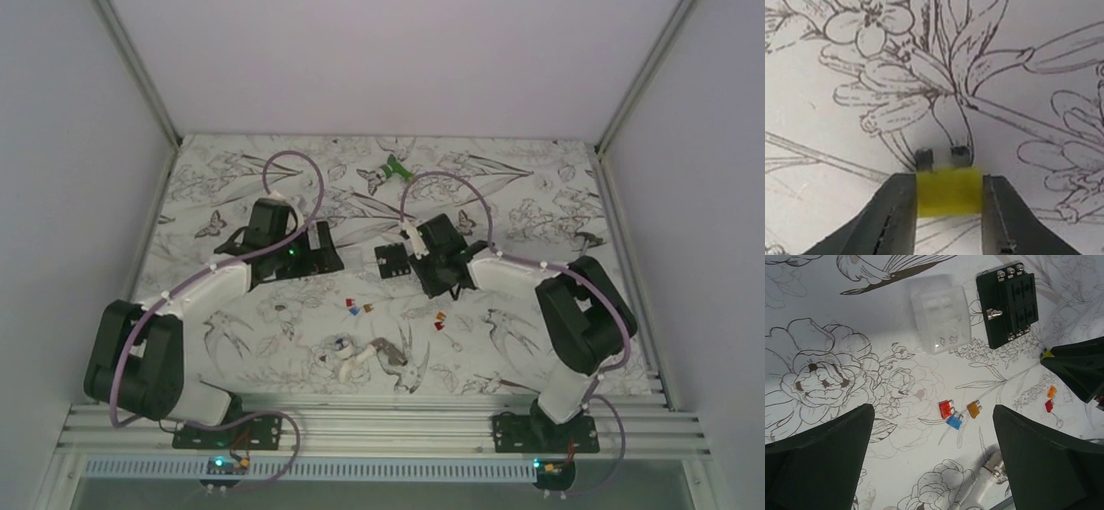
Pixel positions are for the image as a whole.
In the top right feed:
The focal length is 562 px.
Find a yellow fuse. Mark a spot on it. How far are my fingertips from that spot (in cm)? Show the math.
Where the fingertips would meet: pixel (933, 187), depth: about 14.9 cm
Yellow fuse: pixel (950, 188), depth: about 14.9 cm
Forward = object depth - fingertip depth = 14.9 - 14.9 = 0.0 cm
Right of the fingertips: about 0.5 cm
Down from the fingertips: about 0.0 cm
Total distance = sqrt(forward^2 + right^2 + down^2) = sqrt(0.0^2 + 0.5^2 + 0.0^2) = 0.5 cm
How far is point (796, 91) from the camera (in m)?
0.144
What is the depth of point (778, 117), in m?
0.146
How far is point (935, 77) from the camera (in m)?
0.143
